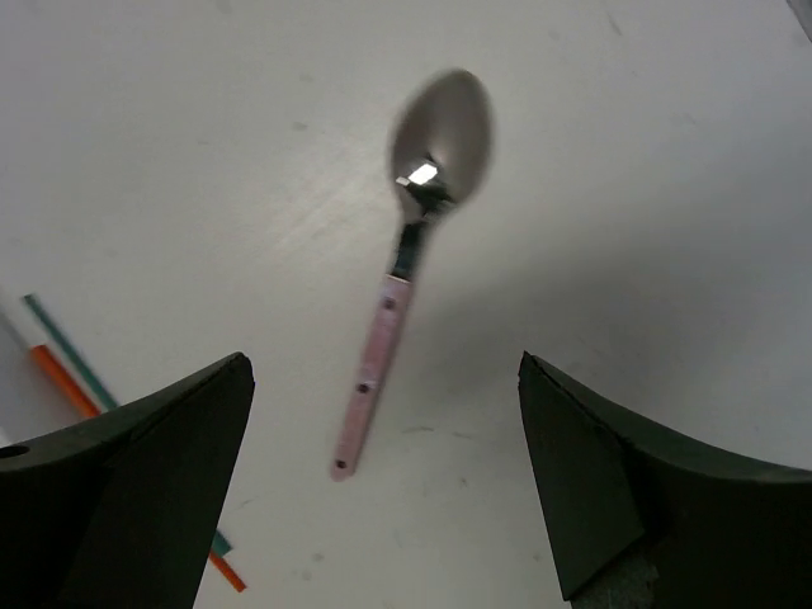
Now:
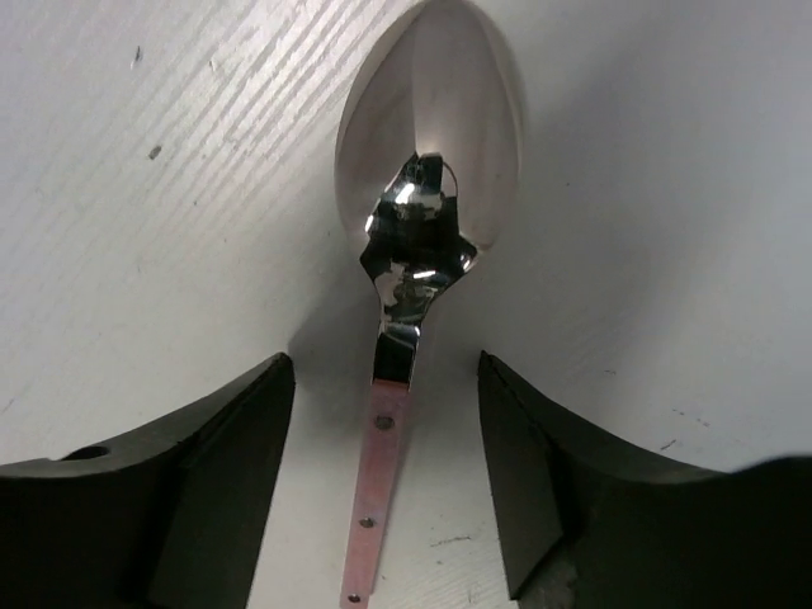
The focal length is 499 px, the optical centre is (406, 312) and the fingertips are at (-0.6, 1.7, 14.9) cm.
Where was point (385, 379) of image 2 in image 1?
[395, 274]
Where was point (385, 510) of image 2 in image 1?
[378, 380]
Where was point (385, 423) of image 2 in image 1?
[388, 304]
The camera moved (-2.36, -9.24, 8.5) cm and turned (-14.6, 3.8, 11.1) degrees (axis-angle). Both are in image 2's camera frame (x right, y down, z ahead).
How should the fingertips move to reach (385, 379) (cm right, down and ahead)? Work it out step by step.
Match in image 1: (395, 274)
Lens distortion: small
With the camera's turn undone = (395, 274) rotated by (14.6, -3.8, -11.1) degrees = (340, 147)
Parallax in y = 147 − 379 = -232 px
Pixels from centre = 147 − 312 = -165 px
Depth = (focal length × move down − pixels from centre × move ahead) / parallax = (499 × (-9.24) − (-165) × 8.5) / (-232) = (-4610.76 − (-1402.5)) / (-232) = -3208.26 / (-232) = 13.8 cm
Right of the camera = (x − centre x) × depth / focal length = (385 − 406) × 13.8 / 499 = -0.6 cm
Down from the camera = (y − centre y) × depth / focal length = (379 − 312) × 13.8 / 499 = 1.9 cm
Offset = (right, down, depth) − fingertips = (-0.6, 1.9, 13.8) − (-0.6, 1.7, 14.9) = (0.0, 0.2, -1.1) cm
Would the fingertips close on that exact spot? yes
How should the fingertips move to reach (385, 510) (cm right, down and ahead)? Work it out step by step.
Match in image 1: (378, 380)
Lens distortion: small
With the camera's turn undone = (378, 380) rotated by (14.6, -3.8, -11.1) degrees = (346, 260)
Parallax in y = 260 − 510 = -250 px
Pixels from centre = 260 − 312 = -52 px
Depth = (focal length × move down − pixels from centre × move ahead) / parallax = (499 × (-9.24) − (-52) × 8.5) / (-250) = (-4610.76 − (-442)) / (-250) = -4168.76 / (-250) = 16.7 cm
Right of the camera = (x − centre x) × depth / focal length = (385 − 406) × 16.7 / 499 = -0.7 cm
Down from the camera = (y − centre y) × depth / focal length = (510 − 312) × 16.7 / 499 = 6.6 cm
Offset = (right, down, depth) − fingertips = (-0.7, 6.6, 16.7) − (-0.6, 1.7, 14.9) = (-0.1, 4.9, 1.8) cm
Would the fingertips close on that exact spot? no
